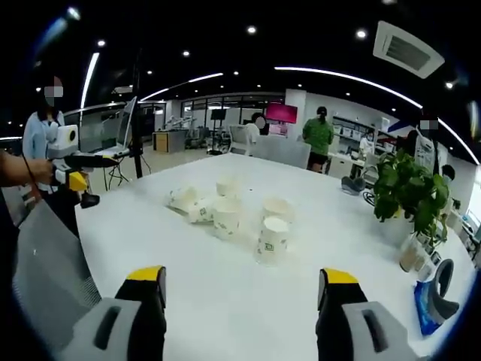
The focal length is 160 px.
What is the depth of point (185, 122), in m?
5.26
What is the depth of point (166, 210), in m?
0.45
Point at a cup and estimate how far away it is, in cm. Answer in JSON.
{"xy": [274, 232], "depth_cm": 27.3}
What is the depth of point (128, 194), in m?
0.52
